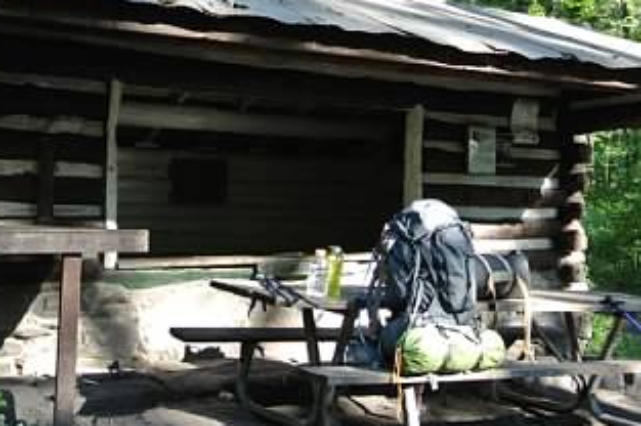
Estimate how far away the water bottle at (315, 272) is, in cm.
591.0
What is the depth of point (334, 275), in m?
5.56
